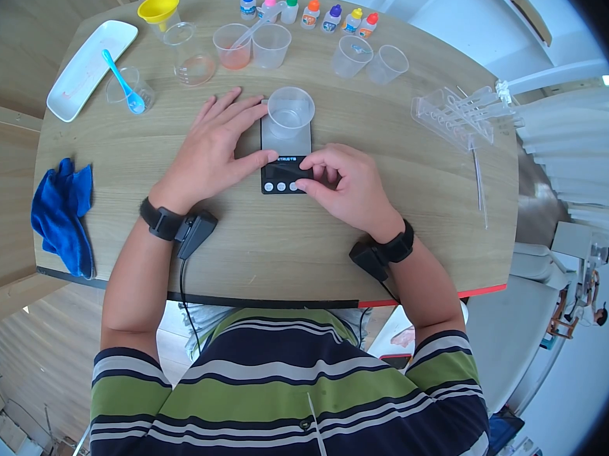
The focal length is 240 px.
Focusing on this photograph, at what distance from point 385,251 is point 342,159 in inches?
5.60

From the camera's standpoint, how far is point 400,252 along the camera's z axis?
316 mm

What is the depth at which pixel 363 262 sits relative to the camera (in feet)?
1.105

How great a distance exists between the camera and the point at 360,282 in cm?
37.6

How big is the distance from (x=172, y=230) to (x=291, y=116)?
217 millimetres

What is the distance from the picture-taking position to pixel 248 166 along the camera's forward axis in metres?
0.282

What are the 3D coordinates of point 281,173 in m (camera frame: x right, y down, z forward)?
(-0.030, -0.073, 0.317)

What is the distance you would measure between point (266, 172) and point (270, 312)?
0.241 m

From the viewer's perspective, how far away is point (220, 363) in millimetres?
264

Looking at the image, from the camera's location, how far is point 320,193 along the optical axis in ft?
0.991

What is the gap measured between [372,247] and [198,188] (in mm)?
243

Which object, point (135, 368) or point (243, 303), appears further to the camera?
point (243, 303)

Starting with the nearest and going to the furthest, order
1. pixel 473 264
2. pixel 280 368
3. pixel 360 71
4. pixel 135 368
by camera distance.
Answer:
pixel 135 368 → pixel 280 368 → pixel 360 71 → pixel 473 264

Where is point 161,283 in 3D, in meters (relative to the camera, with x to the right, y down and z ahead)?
(-0.197, 0.078, 0.282)

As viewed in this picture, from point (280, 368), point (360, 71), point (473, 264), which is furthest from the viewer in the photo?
point (473, 264)

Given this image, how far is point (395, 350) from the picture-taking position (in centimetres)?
75.0

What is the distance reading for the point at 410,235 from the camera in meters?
0.318

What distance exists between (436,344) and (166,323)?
1183 millimetres

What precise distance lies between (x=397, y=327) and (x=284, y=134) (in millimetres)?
724

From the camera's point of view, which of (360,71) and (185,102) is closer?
(185,102)

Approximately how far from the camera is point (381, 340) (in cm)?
73.2

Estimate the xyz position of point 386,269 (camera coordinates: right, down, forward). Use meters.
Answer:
(0.131, 0.064, 0.363)

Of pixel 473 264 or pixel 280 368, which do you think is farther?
pixel 473 264
